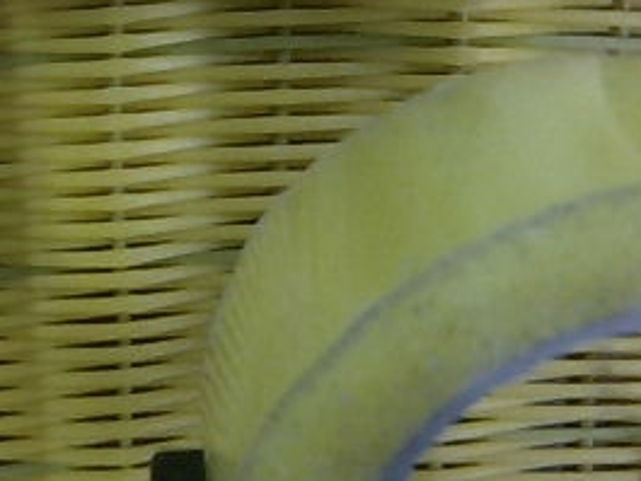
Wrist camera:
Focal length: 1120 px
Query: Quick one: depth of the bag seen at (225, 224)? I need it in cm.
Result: I can't find the bag in this picture.
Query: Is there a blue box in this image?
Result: no
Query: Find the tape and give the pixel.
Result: (576, 242)
